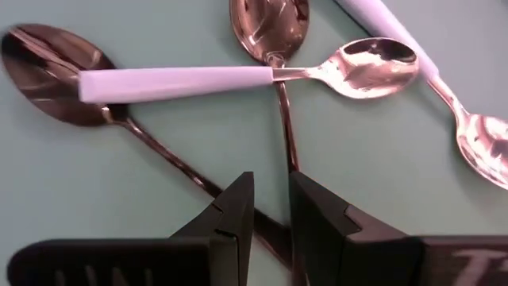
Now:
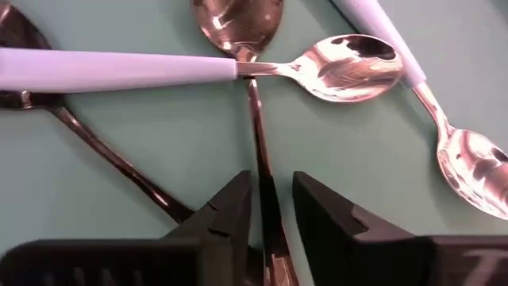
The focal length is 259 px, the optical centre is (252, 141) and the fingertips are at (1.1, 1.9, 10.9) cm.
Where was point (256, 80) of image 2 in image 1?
[285, 84]
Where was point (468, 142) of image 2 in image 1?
[485, 125]
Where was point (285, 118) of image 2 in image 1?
[317, 115]
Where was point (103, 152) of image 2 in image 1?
[167, 156]
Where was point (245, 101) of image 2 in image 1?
[277, 103]
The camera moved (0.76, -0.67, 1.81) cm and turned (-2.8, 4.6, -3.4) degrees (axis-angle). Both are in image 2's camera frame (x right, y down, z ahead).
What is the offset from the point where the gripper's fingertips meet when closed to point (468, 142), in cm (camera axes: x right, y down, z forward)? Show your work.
In image 1: (485, 125)
Lens distortion: small
Corrected for the turn = (485, 125) rotated by (2.8, -4.6, 3.4) degrees = (451, 126)
Disparity in x = 451 - 468 = -17 px
Pixels from centre = 451 - 252 = 199 px
Depth = (focal length * move right - pixels from centre * move ahead) / disparity = (259 * 0.76 - 199 * 1.81) / (-17) = (196.84 - 360.19) / (-17) = -163.35 / (-17) = 9.6 cm
Right of the camera = (x - centre x) * depth / focal length = (468 - 252) * 9.6 / 259 = 8.0 cm
Down from the camera = (y - centre y) * depth / focal length = (142 - 141) * 9.6 / 259 = 0.0 cm
From the fingertips = (right, down, depth) - fingertips = (8.0, 0.0, 9.6) - (1.1, 1.9, 10.9) = (6.9, -1.9, -1.3) cm
Between the fingers? no
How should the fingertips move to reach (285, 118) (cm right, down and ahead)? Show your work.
In image 1: (317, 115)
Lens distortion: small
Corrected for the turn = (317, 115) rotated by (2.8, -4.6, 3.4) degrees = (297, 106)
Disparity in x = 297 - 285 = 12 px
Pixels from centre = 297 - 252 = 45 px
Depth = (focal length * move right - pixels from centre * move ahead) / disparity = (259 * 0.76 - 45 * 1.81) / 12 = (196.84 - 81.45) / 12 = 115.39 / 12 = 9.6 cm
Right of the camera = (x - centre x) * depth / focal length = (285 - 252) * 9.6 / 259 = 1.2 cm
Down from the camera = (y - centre y) * depth / focal length = (118 - 141) * 9.6 / 259 = -0.9 cm
From the fingertips = (right, down, depth) - fingertips = (1.2, -0.9, 9.6) - (1.1, 1.9, 10.9) = (0.1, -2.8, -1.3) cm
Between the fingers? no
